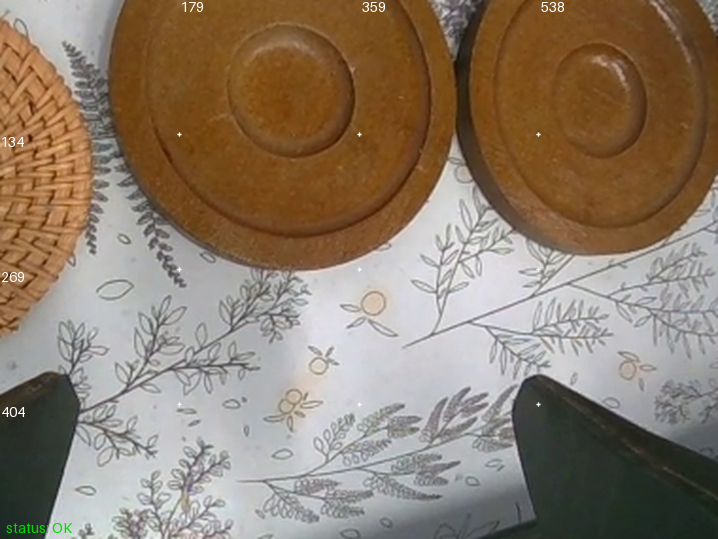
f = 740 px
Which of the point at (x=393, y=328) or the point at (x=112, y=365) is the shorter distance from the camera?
the point at (x=112, y=365)
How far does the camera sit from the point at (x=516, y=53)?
~10.0 inches
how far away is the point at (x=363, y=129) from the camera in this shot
~9.2 inches
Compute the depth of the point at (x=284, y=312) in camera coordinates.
~9.2 inches
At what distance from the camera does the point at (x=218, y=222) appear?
~8.4 inches
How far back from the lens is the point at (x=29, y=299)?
~7.8 inches
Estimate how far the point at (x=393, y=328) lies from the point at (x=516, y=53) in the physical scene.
~4.0 inches
